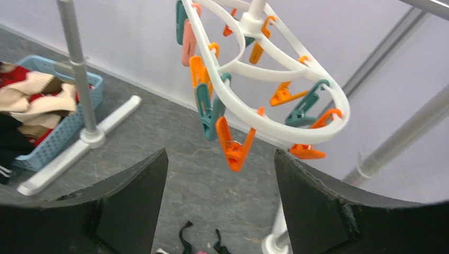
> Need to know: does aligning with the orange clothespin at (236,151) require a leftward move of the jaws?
No.
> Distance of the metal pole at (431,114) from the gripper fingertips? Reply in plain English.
From the end effector fingertips to the metal pole at (431,114) it is 22.5 centimeters.
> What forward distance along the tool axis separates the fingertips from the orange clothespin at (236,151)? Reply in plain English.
The remaining forward travel before the fingers are even with the orange clothespin at (236,151) is 2.9 centimeters.
